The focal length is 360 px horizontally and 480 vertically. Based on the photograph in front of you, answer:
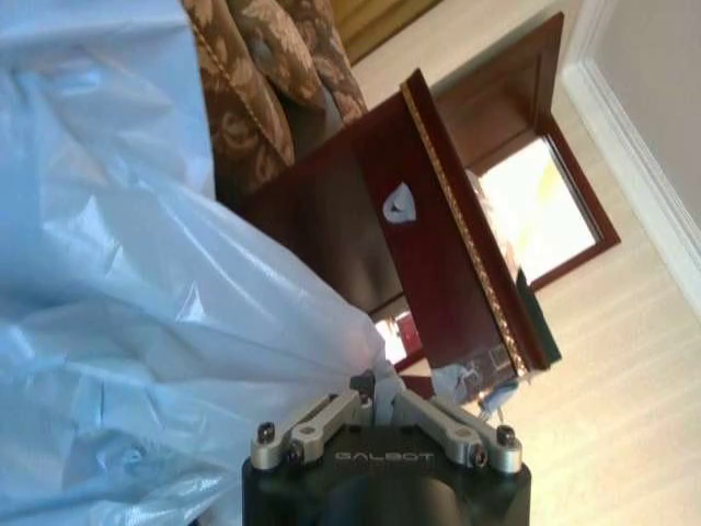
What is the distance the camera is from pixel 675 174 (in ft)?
8.829

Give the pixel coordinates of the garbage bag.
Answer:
(131, 285)

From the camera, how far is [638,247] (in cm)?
276.9

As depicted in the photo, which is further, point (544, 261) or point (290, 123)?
point (544, 261)

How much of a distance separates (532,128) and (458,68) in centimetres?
104.6

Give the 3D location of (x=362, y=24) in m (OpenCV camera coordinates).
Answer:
(0.060, -1.655, 3.257)

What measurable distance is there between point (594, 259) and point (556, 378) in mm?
796

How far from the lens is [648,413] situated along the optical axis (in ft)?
8.175

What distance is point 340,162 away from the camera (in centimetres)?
72.0

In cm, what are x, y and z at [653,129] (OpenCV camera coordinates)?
(230.0, -78.6, 273.5)

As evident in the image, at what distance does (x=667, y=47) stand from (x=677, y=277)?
122.9cm

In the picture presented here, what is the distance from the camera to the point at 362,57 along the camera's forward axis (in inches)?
133.36

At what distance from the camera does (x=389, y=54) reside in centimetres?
284.0

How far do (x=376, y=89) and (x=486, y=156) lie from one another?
1.149 m

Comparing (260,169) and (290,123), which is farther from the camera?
(290,123)

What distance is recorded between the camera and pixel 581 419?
2.584m

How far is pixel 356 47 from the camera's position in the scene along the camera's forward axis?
3.376m

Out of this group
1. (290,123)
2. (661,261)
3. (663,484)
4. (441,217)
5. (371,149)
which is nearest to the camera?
(441,217)
